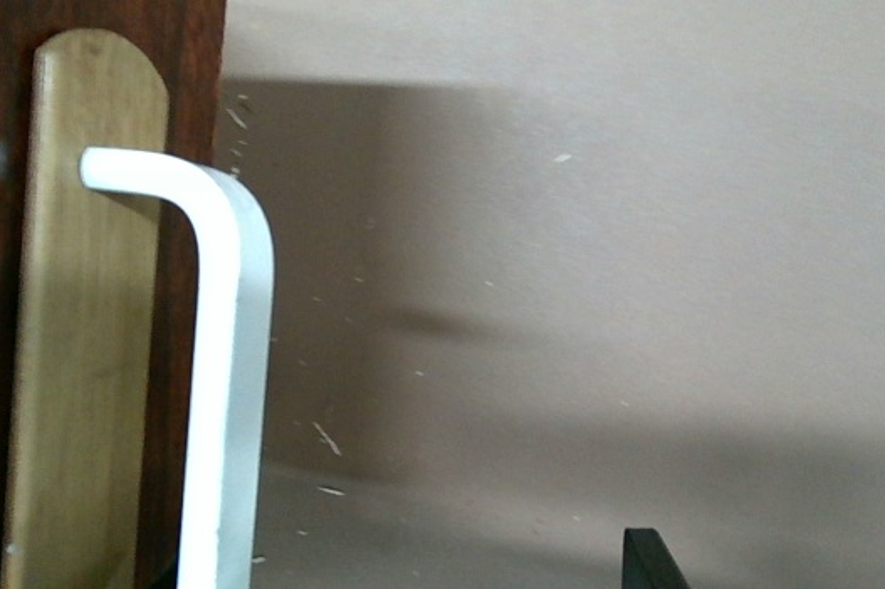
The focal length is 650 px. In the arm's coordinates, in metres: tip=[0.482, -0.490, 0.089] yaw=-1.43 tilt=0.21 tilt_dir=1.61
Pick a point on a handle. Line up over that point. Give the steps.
Handle: pixel (222, 430)
Going straight down, the gripper lands at: (501, 441)
Error right in the picture ≈ -0.017 m
Error up in the picture ≈ 0.047 m
Picture right, in the arm's axes = (cos(yaw), sin(yaw)) = (cos(-1.43), sin(-1.43)) = (0.140, -0.990)
Picture up, in the arm's axes = (-sin(yaw), cos(yaw)) = (0.990, 0.140)
Move = error right × picture right + error up × picture up = -0.017 × (0.140, -0.990) + 0.047 × (0.990, 0.140) = (0.044, 0.023) m
New position = tip + move = (0.482, -0.490) + (0.044, 0.023) = (0.526, -0.467) m
Length of the move = √(0.044² + 0.023²) = 0.050 m
Already lined up (within 0.02 m)? 0.050 ≥ 0.02, so no
